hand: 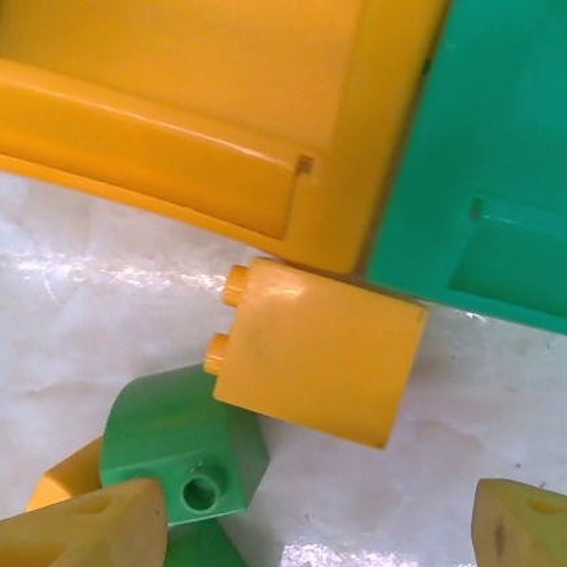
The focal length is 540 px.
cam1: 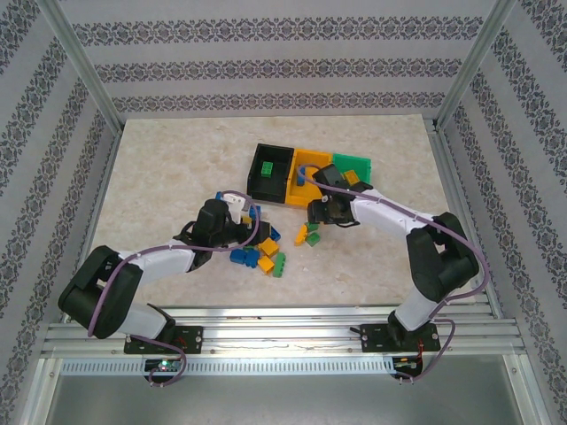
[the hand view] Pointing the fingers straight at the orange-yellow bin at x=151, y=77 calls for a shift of 4.3 cm to the left and 6.4 cm up.
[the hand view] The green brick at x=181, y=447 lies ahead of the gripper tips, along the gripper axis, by 2.5 cm.
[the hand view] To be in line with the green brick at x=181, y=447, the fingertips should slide 3.0 cm to the left.
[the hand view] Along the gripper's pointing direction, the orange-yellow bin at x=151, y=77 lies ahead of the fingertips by 8.2 cm.
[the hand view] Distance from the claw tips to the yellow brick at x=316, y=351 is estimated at 3.1 cm.
